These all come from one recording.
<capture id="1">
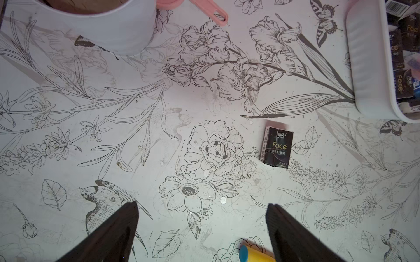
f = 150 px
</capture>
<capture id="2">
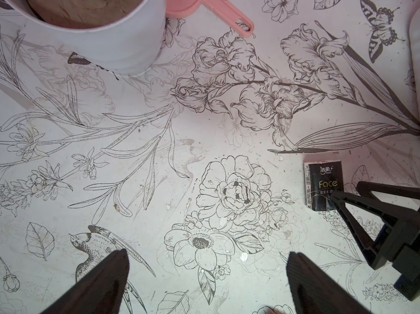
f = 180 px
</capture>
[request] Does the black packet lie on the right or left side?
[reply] Right.
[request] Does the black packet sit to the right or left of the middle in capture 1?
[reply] Right.
